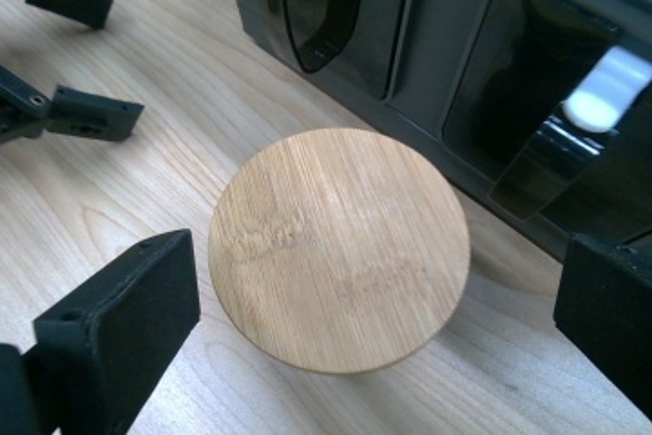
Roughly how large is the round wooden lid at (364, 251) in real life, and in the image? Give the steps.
Physical size ≈ 7.5 cm
Endpoints: (210, 251), (468, 251)
Apparent size = 468 - 210 = 258 px
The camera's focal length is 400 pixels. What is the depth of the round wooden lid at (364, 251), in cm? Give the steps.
Depth = focal length · physical size / apparent size = 400 · 7.5 / 258 = 11.6 cm
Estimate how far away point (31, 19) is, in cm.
28.1
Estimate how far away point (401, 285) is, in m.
0.110
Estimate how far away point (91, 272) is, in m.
0.205
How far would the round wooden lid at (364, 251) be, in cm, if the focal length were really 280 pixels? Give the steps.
Depth = focal length · physical size / apparent size = 280 · 7.5 / 258 = 8.1 cm
